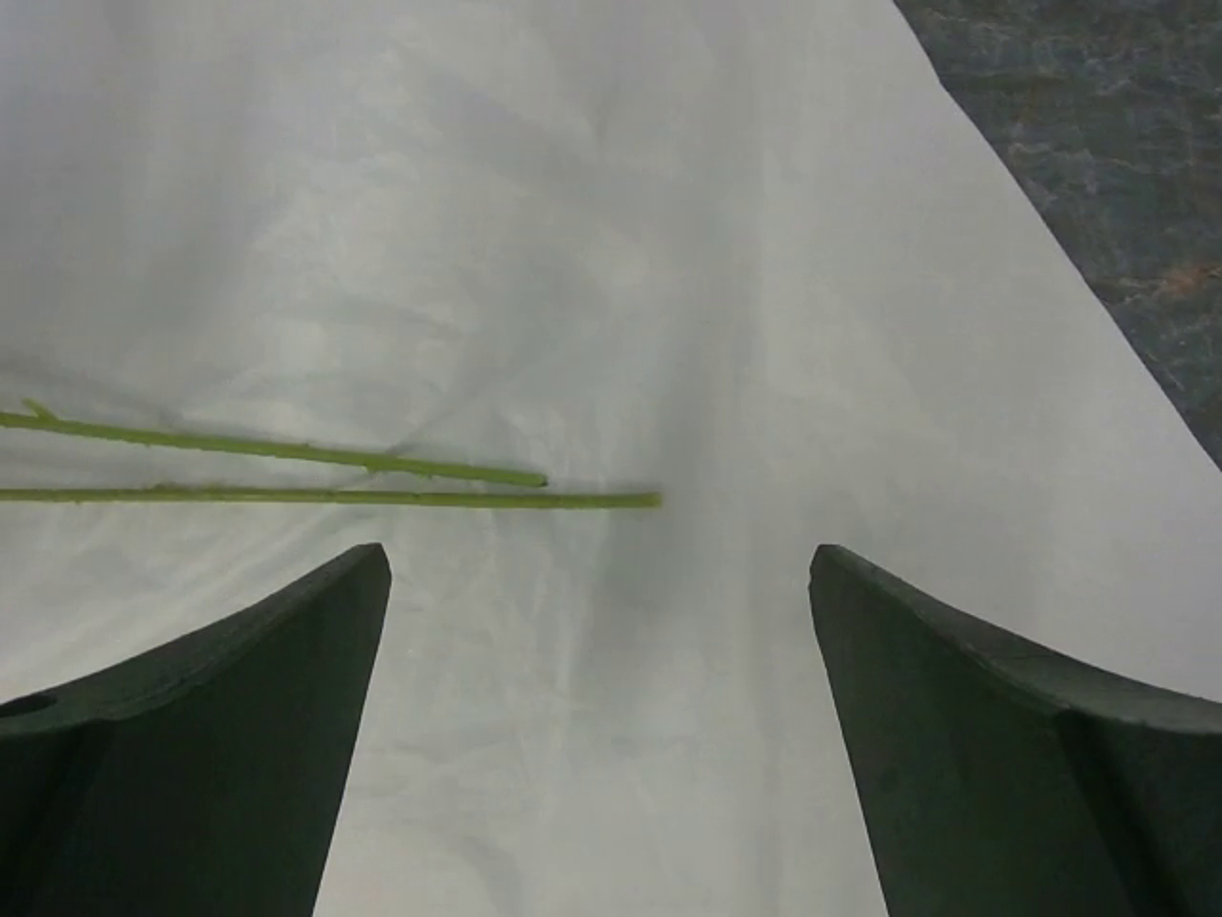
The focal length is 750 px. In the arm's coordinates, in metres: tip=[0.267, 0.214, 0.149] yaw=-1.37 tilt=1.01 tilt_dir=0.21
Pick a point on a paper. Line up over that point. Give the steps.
Paper: at (701, 249)
Spot straight below the gripper: (604, 566)
Gap right in the image ≈ 0.039 m
Gap up in the image ≈ 0.122 m
Image right, in the arm's axes = (cos(yaw), sin(yaw)) = (cos(-1.37), sin(-1.37)) = (0.199, -0.980)
Image up, in the arm's axes = (-sin(yaw), cos(yaw)) = (0.980, 0.199)
Move = gap right × image right + gap up × image up = 0.039 × (0.199, -0.980) + 0.122 × (0.980, 0.199) = (0.127, -0.014) m
New position = tip + move = (0.267, 0.214) + (0.127, -0.014) = (0.394, 0.200) m
Length of the move = √(0.127² + (-0.014)²) = 0.128 m
Lined up before the move (within 0.02 m)? 0.128 ≥ 0.02, so no
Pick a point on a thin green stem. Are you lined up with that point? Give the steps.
Thin green stem: at (44, 421)
Spot straight below the gripper: (604, 566)
Gap right in the image ≈ -0.206 m
Gap up in the image ≈ 0.053 m
Image right, in the arm's axes = (cos(yaw), sin(yaw)) = (cos(-1.37), sin(-1.37)) = (0.199, -0.980)
Image up, in the arm's axes = (-sin(yaw), cos(yaw)) = (0.980, 0.199)
Move = gap right × image right + gap up × image up = -0.206 × (0.199, -0.980) + 0.053 × (0.980, 0.199) = (0.011, 0.212) m
New position = tip + move = (0.267, 0.214) + (0.011, 0.212) = (0.278, 0.426) m
Length of the move = √(0.011² + 0.212²) = 0.212 m
Lined up (within 0.02 m)? 0.212 ≥ 0.02, so no
